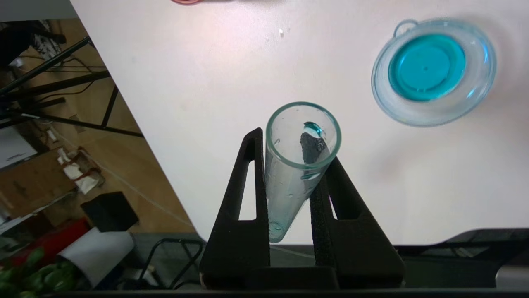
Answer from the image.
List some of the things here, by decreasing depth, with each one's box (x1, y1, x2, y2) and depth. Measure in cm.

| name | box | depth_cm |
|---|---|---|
| black box | [81, 192, 139, 232] | 205.0 |
| cardboard box | [0, 150, 76, 218] | 192.0 |
| green plant | [0, 248, 76, 298] | 169.4 |
| clear plastic bowl | [372, 19, 496, 127] | 25.2 |

